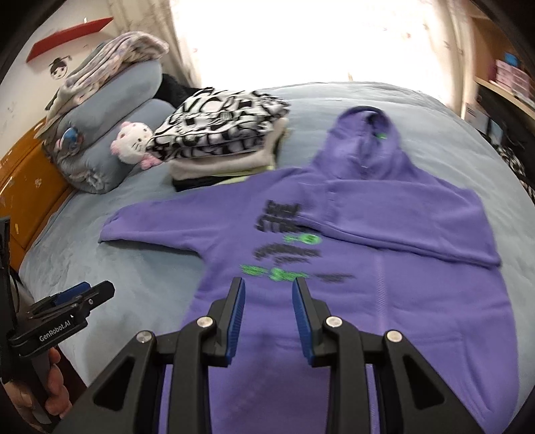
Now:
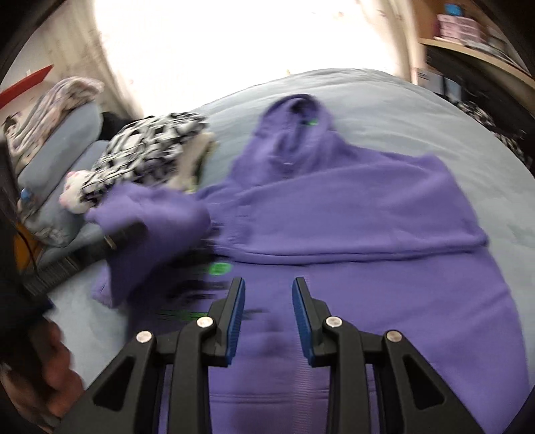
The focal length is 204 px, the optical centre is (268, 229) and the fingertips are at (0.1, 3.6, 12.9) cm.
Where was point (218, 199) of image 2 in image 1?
[307, 181]
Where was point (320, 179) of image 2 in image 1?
[392, 186]
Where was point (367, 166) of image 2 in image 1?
[425, 185]
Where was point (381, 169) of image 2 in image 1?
[434, 191]
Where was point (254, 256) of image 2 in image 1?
[342, 234]
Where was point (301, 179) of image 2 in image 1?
[377, 182]
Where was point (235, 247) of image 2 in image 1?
[327, 224]
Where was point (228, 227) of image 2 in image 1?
[319, 206]
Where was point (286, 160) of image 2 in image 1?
[362, 163]
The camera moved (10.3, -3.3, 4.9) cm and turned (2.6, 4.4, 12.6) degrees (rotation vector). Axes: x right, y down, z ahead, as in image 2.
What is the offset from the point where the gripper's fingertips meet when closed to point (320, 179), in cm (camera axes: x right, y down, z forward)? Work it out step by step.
Match in image 1: (392, 186)
Lens distortion: too large to triangulate
Depth ~ 28.0 cm
Right of the camera ~ 7.5 cm
Down from the camera ~ -7.2 cm
From the fingertips = (right, down, depth) - fingertips = (7.5, -7.2, 28.0) - (0.1, 3.6, 12.9) = (7.4, -10.8, 15.1) cm
Would closing now pinch that exact spot? no
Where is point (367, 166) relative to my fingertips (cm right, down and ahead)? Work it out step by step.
Match in image 1: (425, 185)
Lens distortion: too large to triangulate
Depth ~ 27.6 cm
Right of the camera ~ 15.2 cm
Down from the camera ~ -9.7 cm
From the fingertips = (right, down, depth) - fingertips = (15.2, -9.7, 27.6) - (0.1, 3.6, 12.9) = (15.1, -13.3, 14.7) cm
Would closing now pinch that exact spot? no
